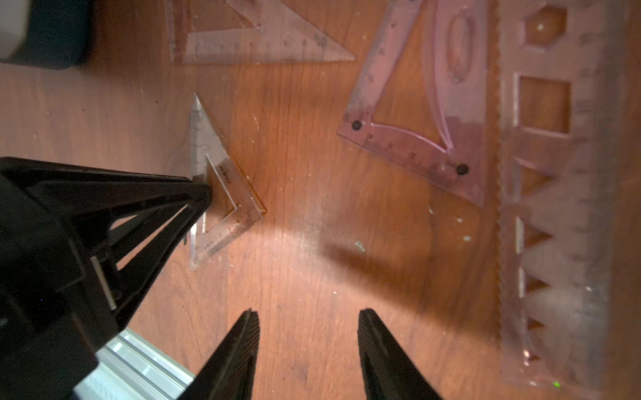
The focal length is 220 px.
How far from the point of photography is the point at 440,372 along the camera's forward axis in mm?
112

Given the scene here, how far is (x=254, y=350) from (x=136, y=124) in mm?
170

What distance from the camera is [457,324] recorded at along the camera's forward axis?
10.4 centimetres

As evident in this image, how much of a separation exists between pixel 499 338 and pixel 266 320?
0.416ft

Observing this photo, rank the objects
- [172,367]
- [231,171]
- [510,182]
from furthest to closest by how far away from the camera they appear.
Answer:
1. [172,367]
2. [231,171]
3. [510,182]

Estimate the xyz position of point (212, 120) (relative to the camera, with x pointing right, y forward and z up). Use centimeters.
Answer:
(-6.1, 13.8, 4.4)

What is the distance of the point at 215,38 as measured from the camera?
0.414 feet

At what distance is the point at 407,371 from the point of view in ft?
0.206

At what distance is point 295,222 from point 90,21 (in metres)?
0.209

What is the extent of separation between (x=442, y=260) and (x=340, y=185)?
0.056 m

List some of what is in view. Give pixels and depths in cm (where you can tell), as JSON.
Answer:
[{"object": "larger clear set square", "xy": [264, 45]}, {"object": "purplish set square", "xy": [409, 148], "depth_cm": 9.8}, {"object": "long stencil ruler", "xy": [562, 207], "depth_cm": 8.3}, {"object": "small set square", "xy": [222, 173], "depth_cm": 14.2}]

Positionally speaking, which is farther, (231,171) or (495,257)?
(231,171)

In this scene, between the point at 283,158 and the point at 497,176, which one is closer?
the point at 497,176

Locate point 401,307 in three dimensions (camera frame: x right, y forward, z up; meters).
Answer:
(0.045, 0.113, -0.052)

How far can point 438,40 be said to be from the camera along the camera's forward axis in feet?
0.287

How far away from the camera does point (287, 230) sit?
131 mm

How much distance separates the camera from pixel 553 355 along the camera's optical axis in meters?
0.092

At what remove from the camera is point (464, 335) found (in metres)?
0.104
